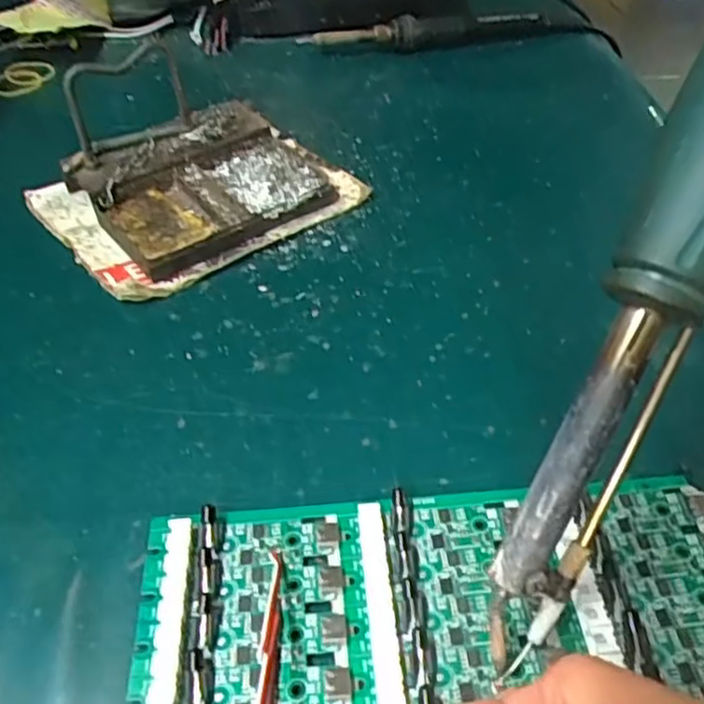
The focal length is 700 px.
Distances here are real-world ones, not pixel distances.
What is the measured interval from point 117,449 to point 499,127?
1.022 feet

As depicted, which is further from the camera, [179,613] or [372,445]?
[372,445]

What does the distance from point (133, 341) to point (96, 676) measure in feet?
0.479

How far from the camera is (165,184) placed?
37.3 centimetres

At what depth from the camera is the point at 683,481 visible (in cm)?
24.7

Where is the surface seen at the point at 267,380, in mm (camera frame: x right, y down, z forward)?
(-35, 12, 291)

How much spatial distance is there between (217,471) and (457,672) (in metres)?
0.109

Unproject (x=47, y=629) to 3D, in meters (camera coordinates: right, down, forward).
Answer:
(-0.095, 0.086, 0.217)

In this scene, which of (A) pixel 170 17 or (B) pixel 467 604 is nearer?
(B) pixel 467 604

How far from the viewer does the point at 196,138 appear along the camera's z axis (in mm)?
387

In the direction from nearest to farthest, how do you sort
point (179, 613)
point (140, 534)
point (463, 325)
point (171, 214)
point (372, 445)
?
1. point (179, 613)
2. point (140, 534)
3. point (372, 445)
4. point (463, 325)
5. point (171, 214)

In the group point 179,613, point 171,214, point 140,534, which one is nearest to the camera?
point 179,613

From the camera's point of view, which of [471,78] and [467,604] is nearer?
[467,604]

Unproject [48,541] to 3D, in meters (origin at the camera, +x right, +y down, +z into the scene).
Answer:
(-0.104, 0.065, 0.238)

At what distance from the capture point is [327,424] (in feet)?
0.902

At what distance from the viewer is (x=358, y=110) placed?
45.8 centimetres

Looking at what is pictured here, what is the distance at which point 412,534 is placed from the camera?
0.773ft

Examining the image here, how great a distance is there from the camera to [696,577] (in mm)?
222

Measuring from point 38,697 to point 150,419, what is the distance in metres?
0.106

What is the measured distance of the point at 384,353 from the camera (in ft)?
0.991

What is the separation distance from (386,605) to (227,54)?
1.412 feet

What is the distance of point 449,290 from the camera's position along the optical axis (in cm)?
32.9

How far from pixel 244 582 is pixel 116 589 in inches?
1.64
